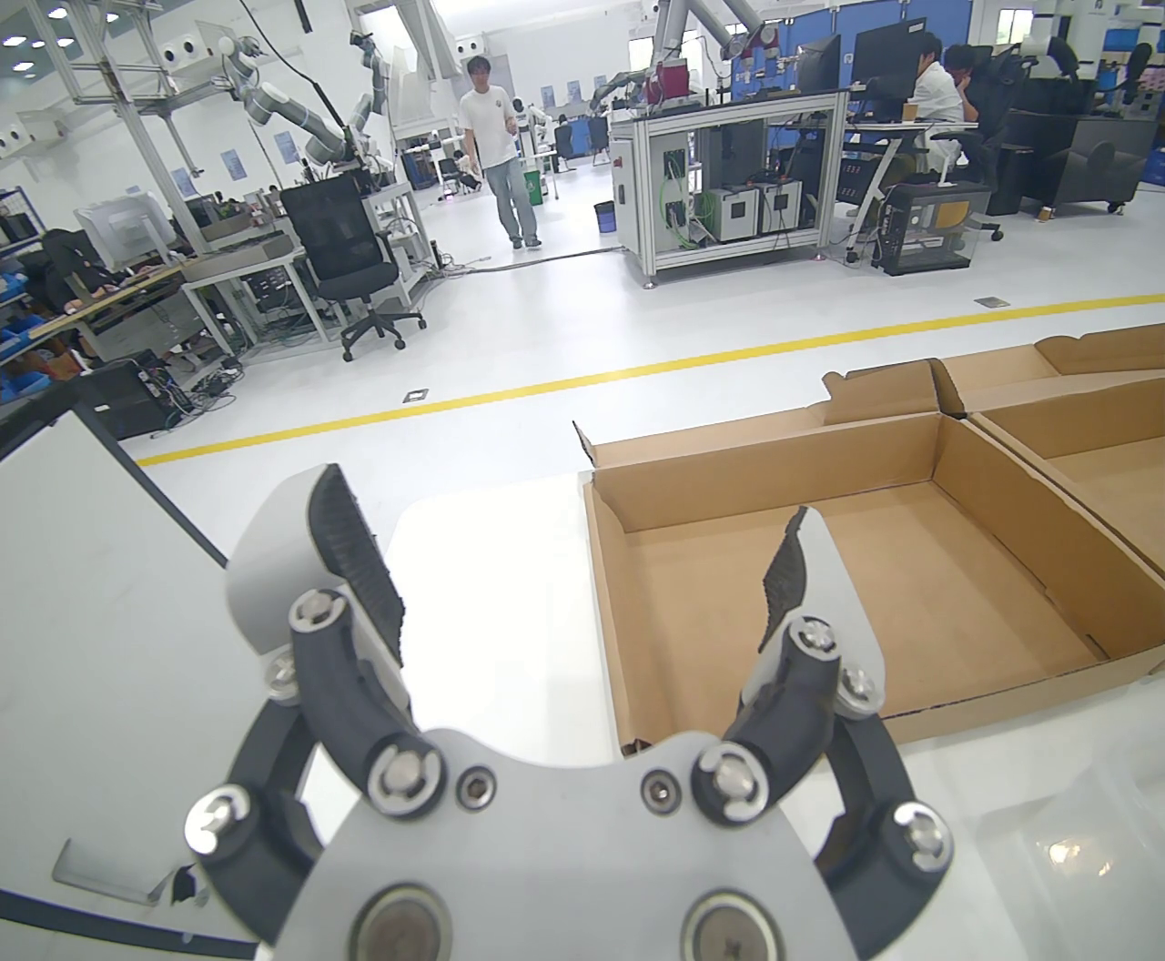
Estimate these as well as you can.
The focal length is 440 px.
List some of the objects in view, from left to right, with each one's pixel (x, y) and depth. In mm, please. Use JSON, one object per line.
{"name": "black computer tower", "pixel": [136, 395], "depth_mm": 2546}
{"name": "black office chair", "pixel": [329, 217], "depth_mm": 2666}
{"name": "black office chair", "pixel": [450, 172], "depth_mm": 5565}
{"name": "white desk", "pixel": [501, 646], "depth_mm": 349}
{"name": "black office chair", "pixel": [563, 134], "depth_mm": 5234}
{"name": "blue bin", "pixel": [604, 211], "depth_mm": 3890}
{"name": "black computer monitor", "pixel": [818, 62], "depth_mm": 2460}
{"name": "black computer monitor", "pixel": [886, 59], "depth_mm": 2247}
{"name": "white desk", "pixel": [896, 133], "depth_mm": 2376}
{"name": "black office chair", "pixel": [982, 156], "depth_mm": 2475}
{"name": "open cardboard box", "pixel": [988, 593], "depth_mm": 294}

